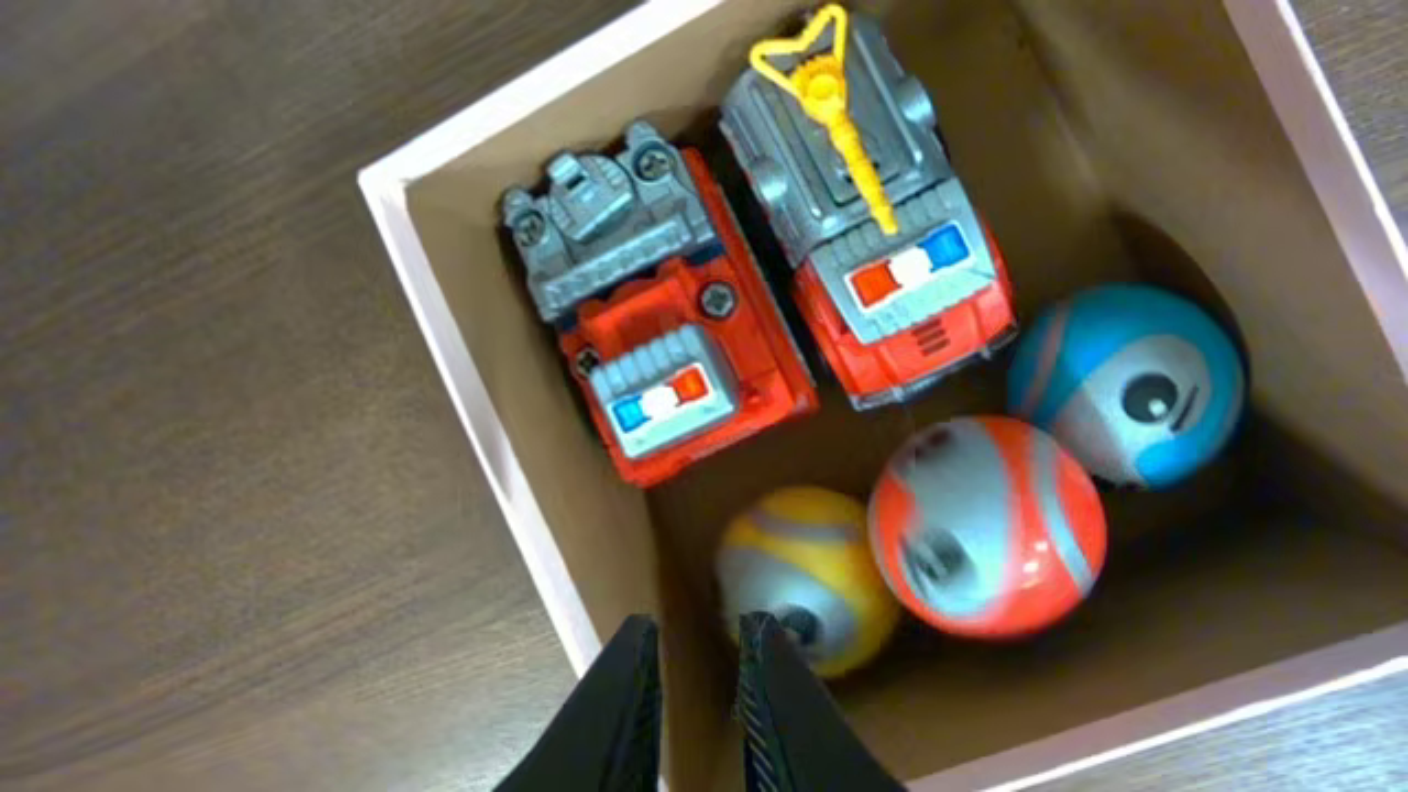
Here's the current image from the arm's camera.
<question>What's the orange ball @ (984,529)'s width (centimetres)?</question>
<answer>6.2 cm</answer>
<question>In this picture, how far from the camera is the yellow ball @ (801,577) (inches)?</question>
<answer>8.0 in</answer>
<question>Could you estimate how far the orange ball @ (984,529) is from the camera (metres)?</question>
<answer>0.180 m</answer>
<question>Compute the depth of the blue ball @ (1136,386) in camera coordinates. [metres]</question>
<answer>0.190 m</answer>
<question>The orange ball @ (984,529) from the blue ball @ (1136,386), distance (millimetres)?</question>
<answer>58 mm</answer>
